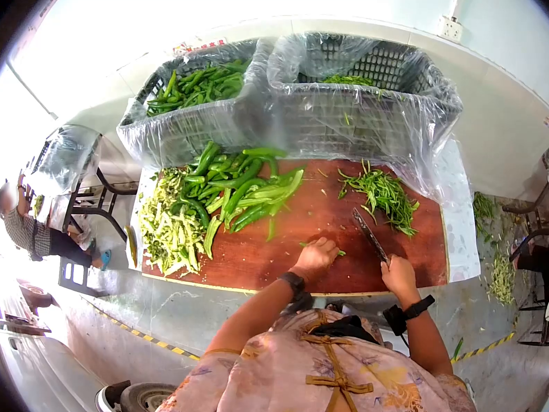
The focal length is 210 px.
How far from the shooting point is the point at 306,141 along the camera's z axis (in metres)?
0.60

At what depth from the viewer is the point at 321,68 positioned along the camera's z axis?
2.092 feet

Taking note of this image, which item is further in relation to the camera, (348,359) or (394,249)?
(394,249)

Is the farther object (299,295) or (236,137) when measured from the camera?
(236,137)

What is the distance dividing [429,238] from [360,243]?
229 mm

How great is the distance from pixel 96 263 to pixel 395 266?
2227 millimetres

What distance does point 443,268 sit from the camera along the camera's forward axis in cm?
46.2

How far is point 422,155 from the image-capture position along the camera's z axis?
0.43 meters

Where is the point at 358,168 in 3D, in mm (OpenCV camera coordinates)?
(263, -121, 626)

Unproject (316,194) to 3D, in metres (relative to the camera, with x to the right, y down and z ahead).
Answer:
(0.121, -0.033, 0.611)

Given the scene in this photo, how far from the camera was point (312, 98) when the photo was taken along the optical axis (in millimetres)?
423

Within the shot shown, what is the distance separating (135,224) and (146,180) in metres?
0.18

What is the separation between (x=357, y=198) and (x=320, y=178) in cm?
12.7

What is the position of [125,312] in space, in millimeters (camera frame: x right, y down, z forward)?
(-1189, 795, 1199)

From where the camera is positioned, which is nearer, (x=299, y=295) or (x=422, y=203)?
(x=299, y=295)

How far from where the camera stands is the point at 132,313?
3.938 ft

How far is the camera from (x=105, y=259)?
4.549 feet

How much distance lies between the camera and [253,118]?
508 millimetres

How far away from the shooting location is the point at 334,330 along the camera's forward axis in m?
0.33

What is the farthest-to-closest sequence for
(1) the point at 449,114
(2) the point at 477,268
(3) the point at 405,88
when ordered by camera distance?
(3) the point at 405,88 → (2) the point at 477,268 → (1) the point at 449,114

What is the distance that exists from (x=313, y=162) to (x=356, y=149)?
0.469ft

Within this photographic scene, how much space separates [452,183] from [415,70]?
426mm

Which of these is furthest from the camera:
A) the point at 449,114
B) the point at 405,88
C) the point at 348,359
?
the point at 405,88
